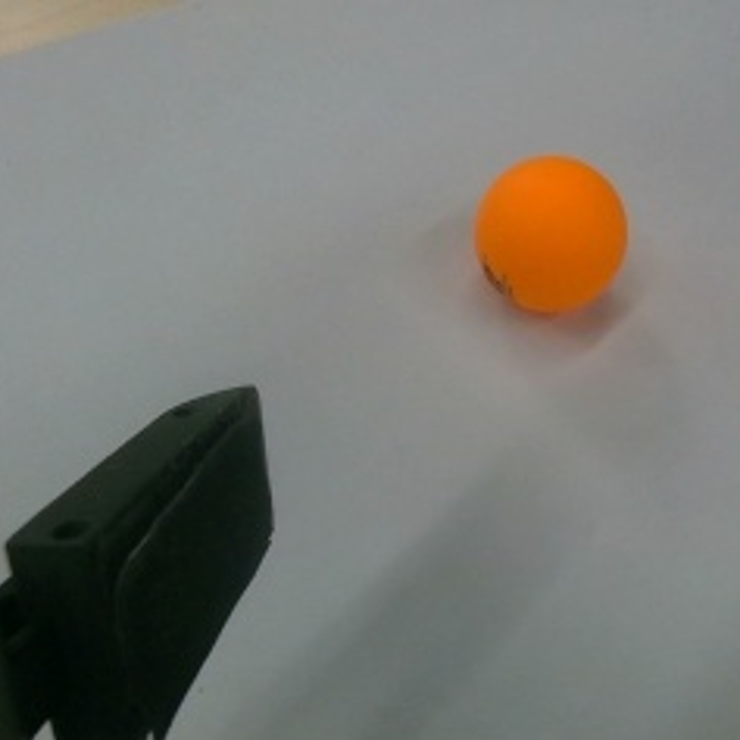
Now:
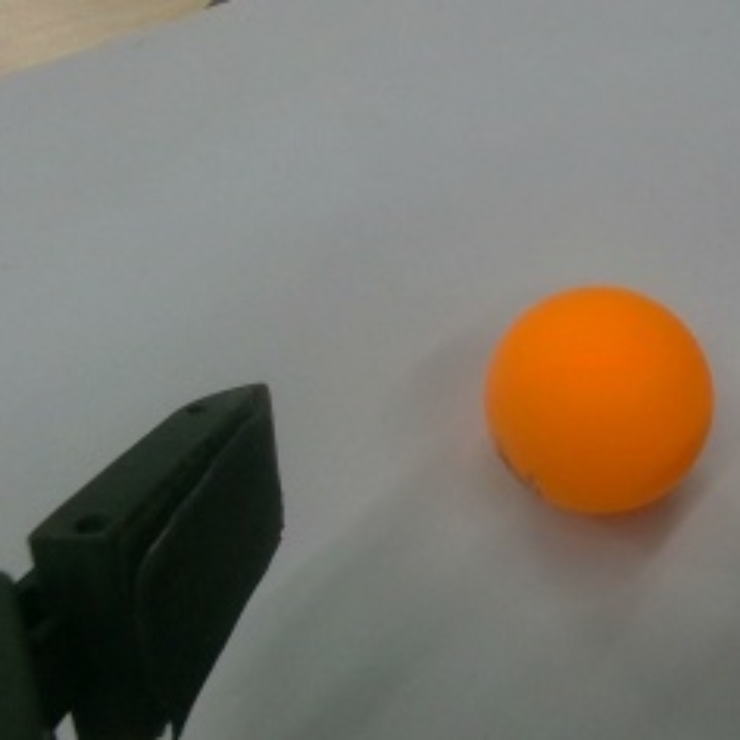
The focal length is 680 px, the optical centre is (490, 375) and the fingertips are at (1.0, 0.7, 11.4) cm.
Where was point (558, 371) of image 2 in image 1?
[523, 205]
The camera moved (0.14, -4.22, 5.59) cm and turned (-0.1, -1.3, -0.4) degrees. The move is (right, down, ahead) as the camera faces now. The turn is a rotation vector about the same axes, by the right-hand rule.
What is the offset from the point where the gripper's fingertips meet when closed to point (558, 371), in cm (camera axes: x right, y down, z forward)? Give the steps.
Same point in image 1: (523, 205)
Lens distortion: small
Without the rotation = (523, 205) rotated by (0.1, 1.3, 0.4) degrees = (540, 204)
Disparity in y = 204 - 371 = -167 px
Pixels from centre = 204 - 375 = -171 px
Depth = (focal length · move down - pixels from centre · move ahead) / disparity = (680 · (-4.22) - (-171) · 5.59) / (-167) = (-2869.6 - (-955.89)) / (-167) = -1913.71 / (-167) = 11.5 cm
Right of the camera = (x - centre x) · depth / focal length = (558 - 490) · 11.5 / 680 = 1.1 cm
Down from the camera = (y - centre y) · depth / focal length = (371 - 375) · 11.5 / 680 = -0.1 cm
From the fingertips = (right, down, depth) - fingertips = (1.1, -0.1, 11.5) - (1.0, 0.7, 11.4) = (0.1, -0.8, 0.1) cm
Between the fingers? yes
